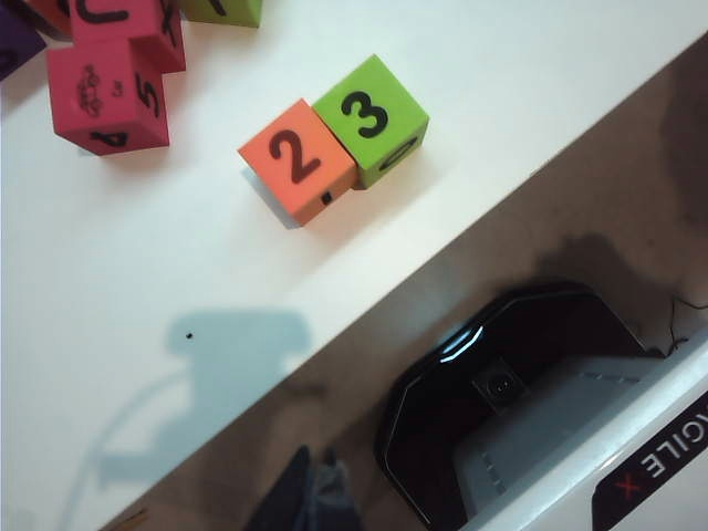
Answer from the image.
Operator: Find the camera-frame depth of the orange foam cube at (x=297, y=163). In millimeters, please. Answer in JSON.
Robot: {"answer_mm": 293}
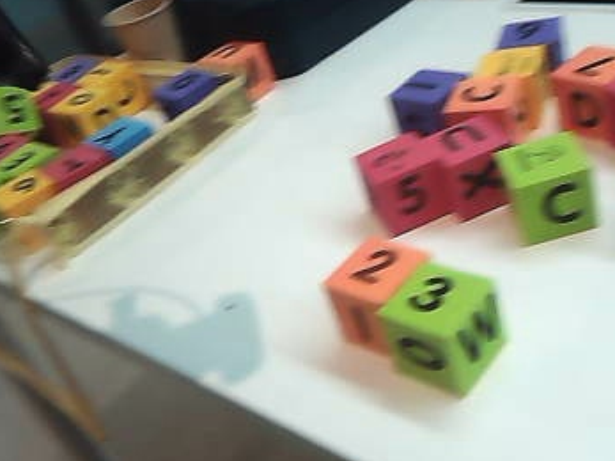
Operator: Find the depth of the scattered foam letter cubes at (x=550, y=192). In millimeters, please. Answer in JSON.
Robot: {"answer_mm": 517}
